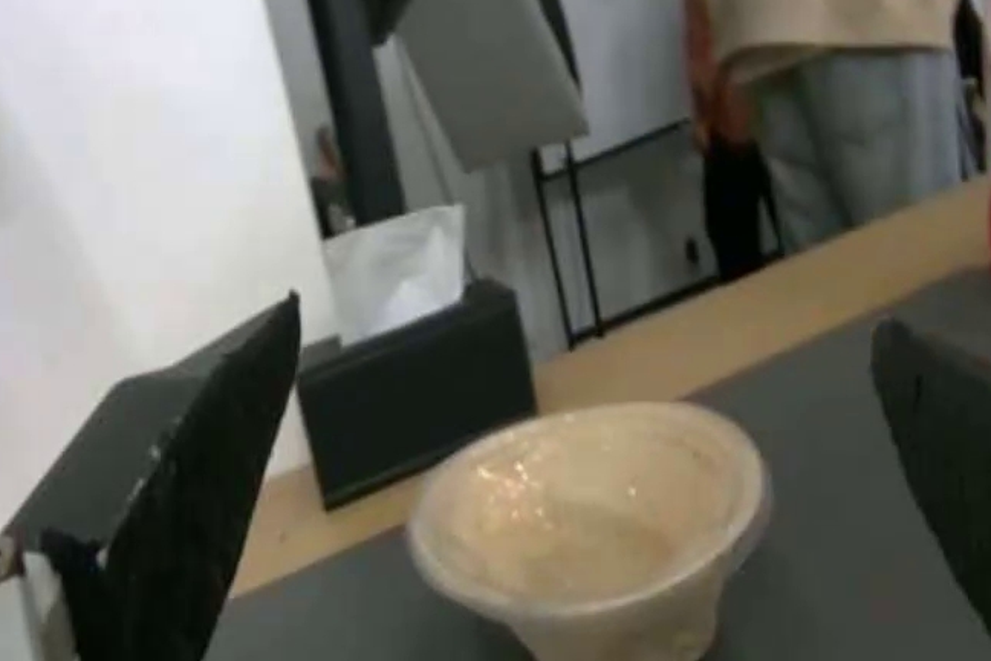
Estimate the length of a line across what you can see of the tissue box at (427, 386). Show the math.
Actual size ≈ 19.7 cm
Endpoints: (308, 432), (526, 348)
Size in pixels = √((526 − 308)² + (432 − 348)²) = 234 px
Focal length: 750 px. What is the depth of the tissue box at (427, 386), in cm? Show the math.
Depth = focal length × actual size / size in pixels = 750 × 19.7 / 234 = 63.1 cm
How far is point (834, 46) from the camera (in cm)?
115.6
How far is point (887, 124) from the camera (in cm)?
116.3
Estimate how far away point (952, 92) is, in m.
1.157
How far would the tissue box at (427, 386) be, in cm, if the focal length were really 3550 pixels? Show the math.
Depth = focal length × actual size / size in pixels = 3550 × 19.7 / 234 = 298.9 cm
